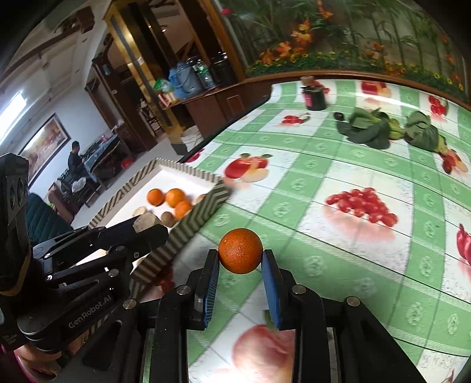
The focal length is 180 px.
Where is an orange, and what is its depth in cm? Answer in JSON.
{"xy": [241, 247], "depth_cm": 11.2}
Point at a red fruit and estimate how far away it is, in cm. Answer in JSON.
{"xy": [390, 220], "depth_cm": 15.4}
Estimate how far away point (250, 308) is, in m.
0.16
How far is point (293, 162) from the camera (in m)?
0.28
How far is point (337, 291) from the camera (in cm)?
13.8
